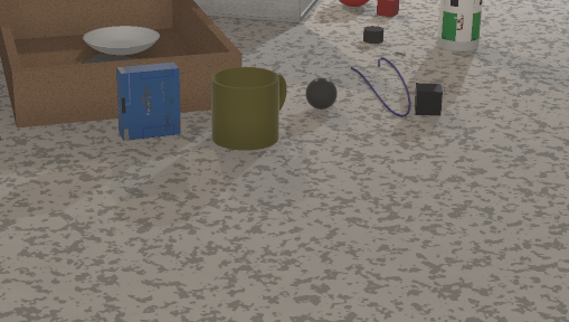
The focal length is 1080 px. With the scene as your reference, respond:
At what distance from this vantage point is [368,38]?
174.2cm

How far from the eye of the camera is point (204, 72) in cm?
142.8

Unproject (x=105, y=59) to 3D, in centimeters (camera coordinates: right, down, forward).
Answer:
(-26.8, -15.1, 160.9)

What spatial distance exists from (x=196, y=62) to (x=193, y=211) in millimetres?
316

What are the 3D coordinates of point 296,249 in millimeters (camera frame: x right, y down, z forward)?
(12, 89, 1088)

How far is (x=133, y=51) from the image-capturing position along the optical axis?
64.59 inches

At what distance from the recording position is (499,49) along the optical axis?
5.654 feet

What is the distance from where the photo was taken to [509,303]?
999mm

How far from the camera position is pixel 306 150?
1.327 meters

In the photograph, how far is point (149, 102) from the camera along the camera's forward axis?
1.337 m

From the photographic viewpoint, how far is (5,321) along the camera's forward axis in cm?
95.5

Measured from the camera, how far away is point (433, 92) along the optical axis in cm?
143.2

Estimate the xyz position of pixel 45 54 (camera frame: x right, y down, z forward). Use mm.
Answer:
(-369, -164, 1656)
